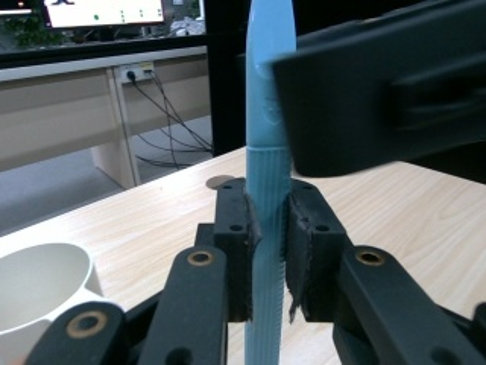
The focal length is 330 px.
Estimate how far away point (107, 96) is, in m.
1.53
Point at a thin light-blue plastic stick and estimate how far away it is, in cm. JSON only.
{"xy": [271, 26], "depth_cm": 6.9}
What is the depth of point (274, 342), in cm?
9.6
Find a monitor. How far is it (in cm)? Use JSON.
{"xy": [67, 14], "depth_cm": 156.7}
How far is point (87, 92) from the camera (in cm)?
147.6
